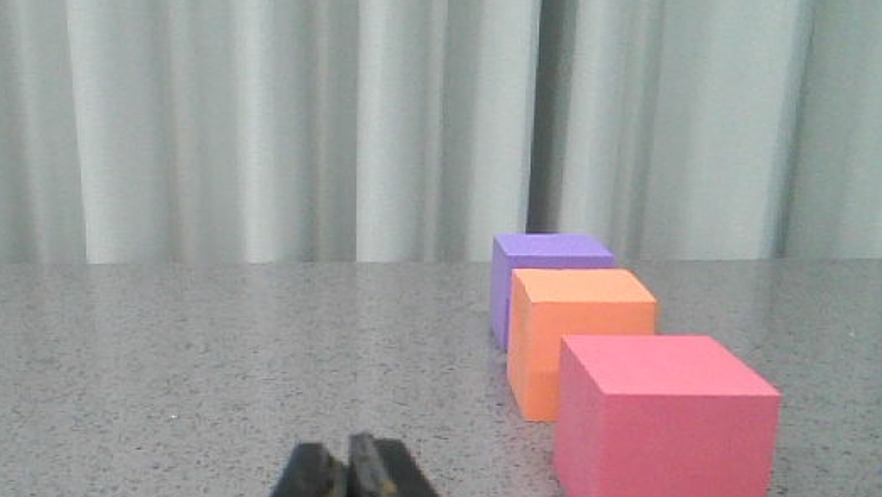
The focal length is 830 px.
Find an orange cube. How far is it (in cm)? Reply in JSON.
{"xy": [555, 301], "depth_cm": 38.8}
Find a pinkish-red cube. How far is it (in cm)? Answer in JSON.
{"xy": [664, 445], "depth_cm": 28.9}
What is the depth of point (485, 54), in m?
0.683
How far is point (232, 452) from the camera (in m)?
0.376
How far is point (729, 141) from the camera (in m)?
0.701
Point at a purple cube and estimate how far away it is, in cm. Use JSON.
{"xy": [539, 251], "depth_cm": 49.4}
